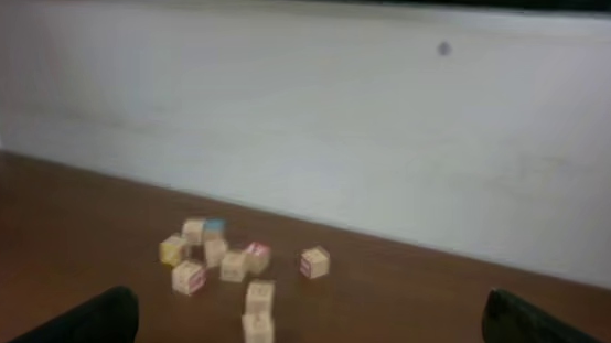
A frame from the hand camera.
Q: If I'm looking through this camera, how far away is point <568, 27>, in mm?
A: 462 mm
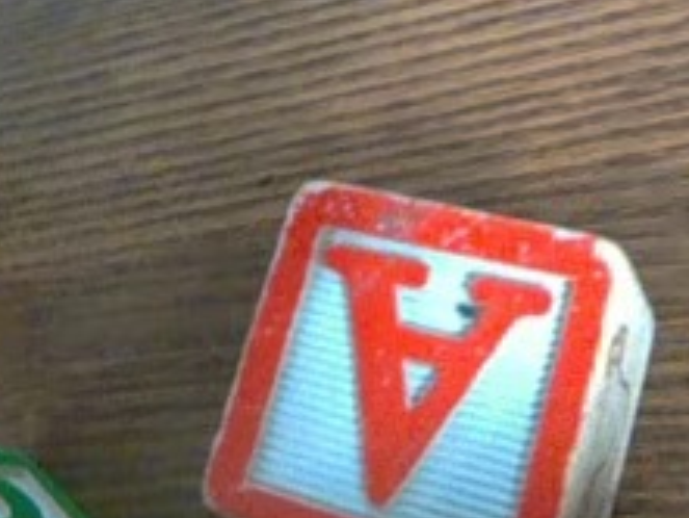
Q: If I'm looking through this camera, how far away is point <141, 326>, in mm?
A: 132 mm
